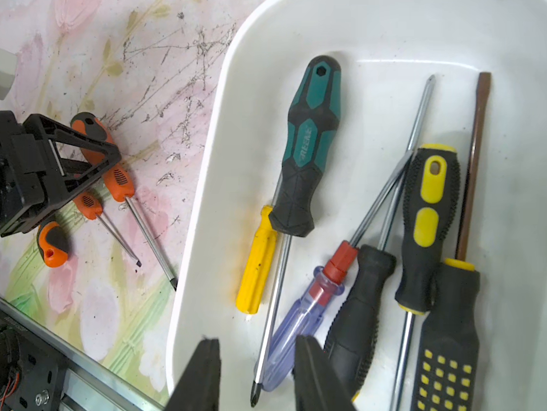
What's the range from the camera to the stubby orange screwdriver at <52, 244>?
34.0 cm
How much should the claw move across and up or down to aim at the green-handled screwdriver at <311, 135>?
right 3.4 cm and up 1.4 cm
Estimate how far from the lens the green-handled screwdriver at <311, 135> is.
20.1 cm
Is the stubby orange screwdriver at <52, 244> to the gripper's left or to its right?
left
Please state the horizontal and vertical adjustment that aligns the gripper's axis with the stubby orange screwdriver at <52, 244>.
left 21.0 cm and down 13.1 cm
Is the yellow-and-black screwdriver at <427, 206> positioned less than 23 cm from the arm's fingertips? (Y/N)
Y
